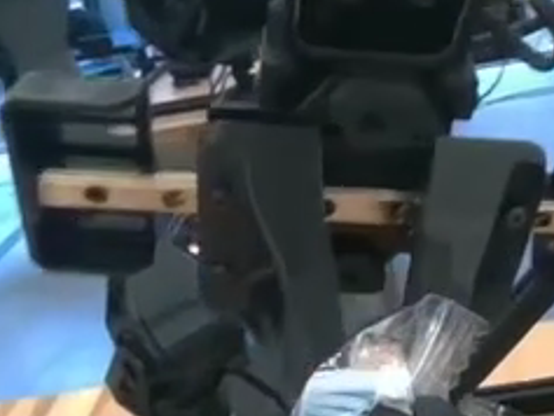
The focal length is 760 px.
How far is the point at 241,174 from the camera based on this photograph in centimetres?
18.6

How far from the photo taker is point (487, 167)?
0.603ft

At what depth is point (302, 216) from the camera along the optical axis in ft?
0.580

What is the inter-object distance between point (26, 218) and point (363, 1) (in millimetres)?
107

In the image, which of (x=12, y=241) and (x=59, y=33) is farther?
(x=12, y=241)

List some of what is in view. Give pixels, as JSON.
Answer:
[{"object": "crinkled clear wrapper", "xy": [405, 354]}]

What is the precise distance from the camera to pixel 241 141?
0.604 feet

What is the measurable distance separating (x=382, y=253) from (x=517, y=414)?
14.62 inches

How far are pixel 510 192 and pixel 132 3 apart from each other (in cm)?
20.3

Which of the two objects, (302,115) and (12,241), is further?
(12,241)

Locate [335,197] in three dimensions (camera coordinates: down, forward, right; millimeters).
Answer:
(-3, 204, 16)

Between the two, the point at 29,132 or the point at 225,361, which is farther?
the point at 225,361

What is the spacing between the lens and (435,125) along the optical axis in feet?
0.664

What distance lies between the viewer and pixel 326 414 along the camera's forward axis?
10.9 centimetres

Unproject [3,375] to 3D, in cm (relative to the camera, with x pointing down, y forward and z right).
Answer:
(56.7, 259.3, -91.7)

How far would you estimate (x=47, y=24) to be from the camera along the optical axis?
19.67 inches

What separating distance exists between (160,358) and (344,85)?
1.032 feet

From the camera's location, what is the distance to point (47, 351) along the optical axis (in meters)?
2.690
